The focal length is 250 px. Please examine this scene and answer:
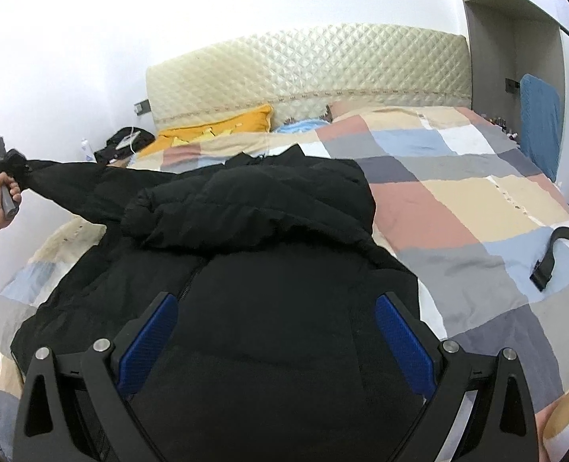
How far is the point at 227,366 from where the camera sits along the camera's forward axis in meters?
0.20

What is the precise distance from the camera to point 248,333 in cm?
22.6

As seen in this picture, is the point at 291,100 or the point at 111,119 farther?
the point at 111,119

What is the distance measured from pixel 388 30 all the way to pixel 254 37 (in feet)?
2.07

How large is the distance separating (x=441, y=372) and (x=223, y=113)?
50.20 inches

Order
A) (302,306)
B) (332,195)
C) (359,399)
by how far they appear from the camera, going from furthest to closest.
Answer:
(332,195) → (302,306) → (359,399)

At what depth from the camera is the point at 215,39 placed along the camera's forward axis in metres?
0.94

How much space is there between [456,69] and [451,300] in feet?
3.93

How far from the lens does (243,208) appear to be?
12.86 inches

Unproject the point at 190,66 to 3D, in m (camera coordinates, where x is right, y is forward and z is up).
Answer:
(-0.470, 0.973, 0.834)

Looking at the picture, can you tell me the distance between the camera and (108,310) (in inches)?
10.02

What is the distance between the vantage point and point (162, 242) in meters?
0.35

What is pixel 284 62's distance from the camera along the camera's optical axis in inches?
36.90

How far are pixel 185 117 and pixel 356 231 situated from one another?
1.18 m

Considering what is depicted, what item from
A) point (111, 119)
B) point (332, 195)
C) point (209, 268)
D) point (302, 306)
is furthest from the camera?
point (111, 119)

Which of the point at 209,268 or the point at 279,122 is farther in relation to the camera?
the point at 279,122

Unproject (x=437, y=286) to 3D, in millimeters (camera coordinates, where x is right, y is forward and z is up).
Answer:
(203, 273, -74)

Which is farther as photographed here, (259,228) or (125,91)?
(125,91)

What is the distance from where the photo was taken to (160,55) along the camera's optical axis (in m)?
1.00

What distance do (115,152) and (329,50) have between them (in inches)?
51.04

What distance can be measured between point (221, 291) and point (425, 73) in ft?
4.04

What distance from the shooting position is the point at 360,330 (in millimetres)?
221

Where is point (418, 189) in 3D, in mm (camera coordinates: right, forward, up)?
(306, 493, 92)
